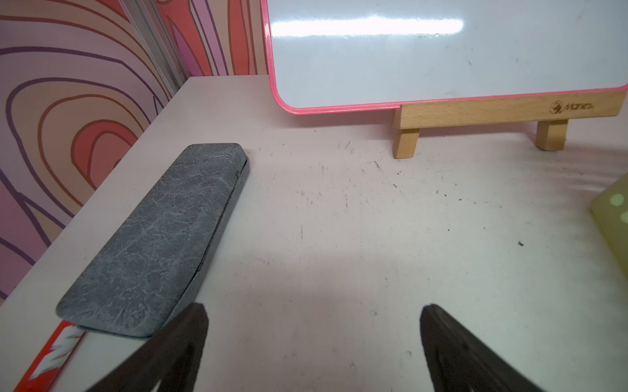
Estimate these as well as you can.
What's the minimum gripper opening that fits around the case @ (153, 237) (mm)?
79 mm
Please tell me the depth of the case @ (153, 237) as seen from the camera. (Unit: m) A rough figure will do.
0.16 m
